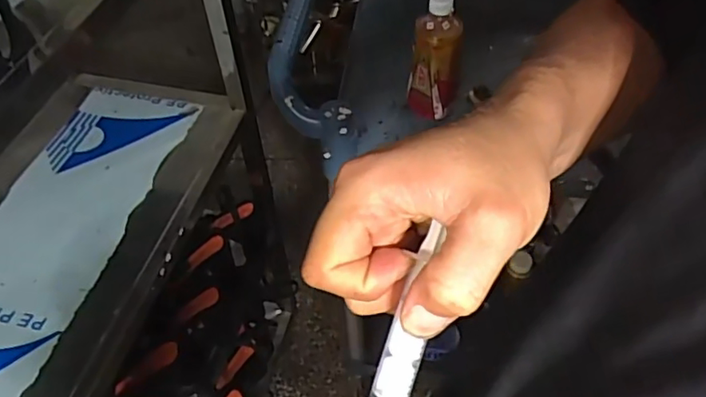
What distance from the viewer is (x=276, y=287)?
128.7cm

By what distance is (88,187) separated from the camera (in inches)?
33.17

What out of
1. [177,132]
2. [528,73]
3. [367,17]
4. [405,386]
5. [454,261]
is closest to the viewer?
[454,261]

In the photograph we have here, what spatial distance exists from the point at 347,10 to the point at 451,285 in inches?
67.93

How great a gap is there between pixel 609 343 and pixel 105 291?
642 millimetres

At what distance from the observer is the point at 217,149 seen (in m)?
0.871

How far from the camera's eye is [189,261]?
3.382 feet

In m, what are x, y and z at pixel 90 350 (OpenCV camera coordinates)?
(-0.305, 0.177, 0.691)

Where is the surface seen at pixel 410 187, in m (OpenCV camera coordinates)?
(0.024, -0.005, 0.236)

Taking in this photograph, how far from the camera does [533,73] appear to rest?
29.6 centimetres

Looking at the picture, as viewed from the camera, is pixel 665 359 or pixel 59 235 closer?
pixel 665 359

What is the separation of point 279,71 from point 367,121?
6.03 inches

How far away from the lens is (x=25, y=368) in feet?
2.206

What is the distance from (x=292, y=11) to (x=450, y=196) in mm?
641

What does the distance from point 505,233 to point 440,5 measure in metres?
0.568

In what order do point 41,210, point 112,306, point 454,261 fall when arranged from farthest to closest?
point 41,210, point 112,306, point 454,261

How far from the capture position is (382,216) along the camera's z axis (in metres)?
0.240

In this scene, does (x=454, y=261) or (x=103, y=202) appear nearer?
(x=454, y=261)

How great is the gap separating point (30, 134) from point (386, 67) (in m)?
0.562

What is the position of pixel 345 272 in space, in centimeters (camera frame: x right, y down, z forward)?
(-0.3, 3.0, 23.5)

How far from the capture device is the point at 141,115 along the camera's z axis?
0.920m

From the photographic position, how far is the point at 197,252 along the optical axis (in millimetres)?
1035
